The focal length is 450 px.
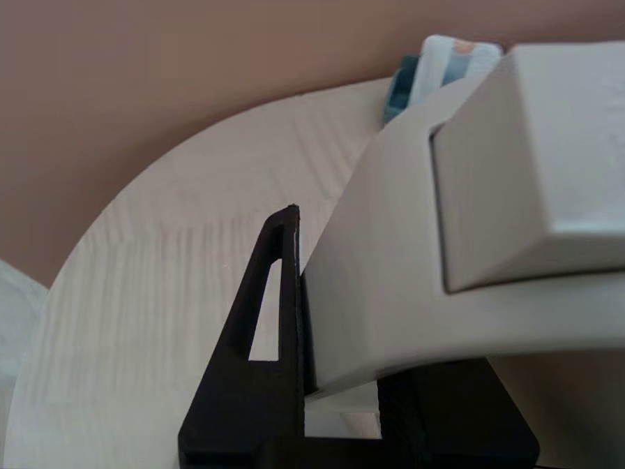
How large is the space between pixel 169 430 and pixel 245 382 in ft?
1.031

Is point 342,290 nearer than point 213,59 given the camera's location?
Yes

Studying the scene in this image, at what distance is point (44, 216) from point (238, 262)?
0.354 metres

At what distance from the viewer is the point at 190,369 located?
0.368 metres

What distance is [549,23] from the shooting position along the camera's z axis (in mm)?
559

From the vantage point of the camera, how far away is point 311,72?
20.48 inches

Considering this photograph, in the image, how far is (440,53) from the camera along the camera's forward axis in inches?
18.32

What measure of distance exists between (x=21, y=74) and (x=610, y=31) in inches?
26.97

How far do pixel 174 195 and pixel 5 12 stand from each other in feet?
0.650

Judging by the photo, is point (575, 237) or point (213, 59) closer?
point (575, 237)

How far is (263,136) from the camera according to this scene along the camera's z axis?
1.675 ft

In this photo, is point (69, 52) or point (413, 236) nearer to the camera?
point (413, 236)

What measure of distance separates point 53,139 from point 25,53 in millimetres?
119

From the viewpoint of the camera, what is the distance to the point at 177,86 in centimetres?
48.0

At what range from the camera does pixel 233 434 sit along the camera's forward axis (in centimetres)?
6.9

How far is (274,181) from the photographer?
482 millimetres

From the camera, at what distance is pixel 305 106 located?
53.0 centimetres

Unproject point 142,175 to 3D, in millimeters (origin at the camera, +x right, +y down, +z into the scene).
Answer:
(-173, -60, 459)

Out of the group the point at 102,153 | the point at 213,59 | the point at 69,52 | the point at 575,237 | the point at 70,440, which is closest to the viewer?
the point at 575,237

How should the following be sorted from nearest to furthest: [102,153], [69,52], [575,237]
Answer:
[575,237]
[69,52]
[102,153]

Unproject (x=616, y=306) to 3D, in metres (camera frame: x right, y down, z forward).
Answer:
(0.033, 0.008, 0.049)

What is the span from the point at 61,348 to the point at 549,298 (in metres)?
0.415

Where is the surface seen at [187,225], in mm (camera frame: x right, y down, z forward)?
(-118, -8, 429)
